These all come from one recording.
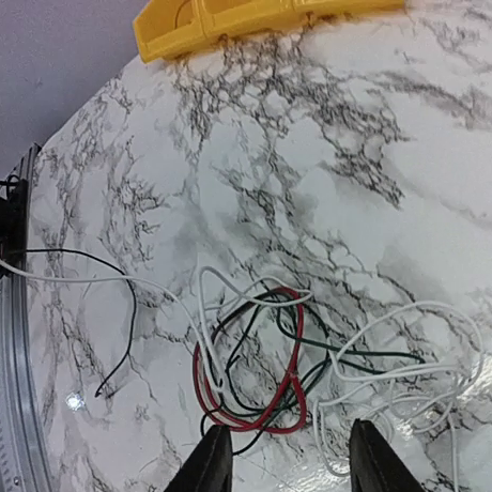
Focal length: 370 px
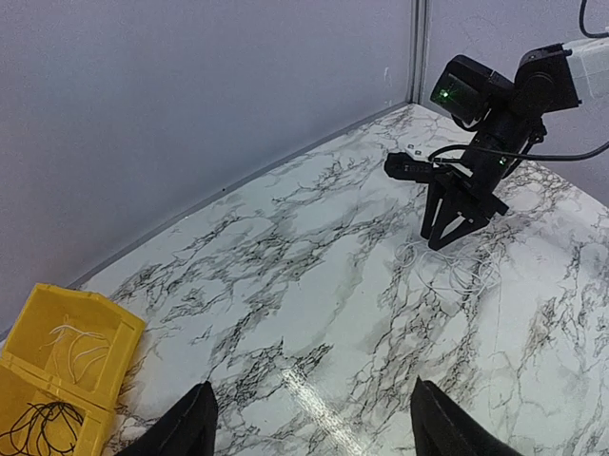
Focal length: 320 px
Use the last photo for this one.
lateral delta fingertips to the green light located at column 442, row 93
Roughly 148mm right.

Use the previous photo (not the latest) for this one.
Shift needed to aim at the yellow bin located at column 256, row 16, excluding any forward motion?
35mm left and 172mm up.

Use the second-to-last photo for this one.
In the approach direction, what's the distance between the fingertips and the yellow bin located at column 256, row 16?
It's 373mm.

